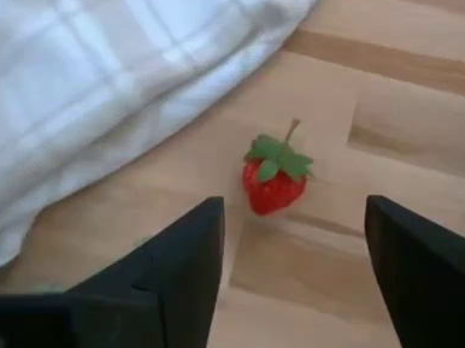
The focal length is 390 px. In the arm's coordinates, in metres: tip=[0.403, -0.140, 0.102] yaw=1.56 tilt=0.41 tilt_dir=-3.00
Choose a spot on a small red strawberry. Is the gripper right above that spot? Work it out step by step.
Small red strawberry: at (277, 169)
Going straight down, the gripper lands at: (296, 190)
Offset right in the picture: about -0.009 m
Offset up in the picture: about 0.011 m
Picture right, in the arm's axes = (cos(yaw), sin(yaw)) = (cos(1.56), sin(1.56)) = (0.011, 1.000)
Picture up, in the arm's axes = (-sin(yaw), cos(yaw)) = (-1.000, 0.011)
Move = offset right * picture right + offset up * picture up = -0.009 * (0.011, 1.000) + 0.011 * (-1.000, 0.011) = (-0.011, -0.009) m
Target = tip + move = (0.403, -0.140) + (-0.011, -0.009) = (0.392, -0.149) m
Length of the move = sqrt((-0.011)^2 + (-0.009)^2) = 0.014 m
Lined up (within 0.02 m)? 0.014 < 0.02, so yes
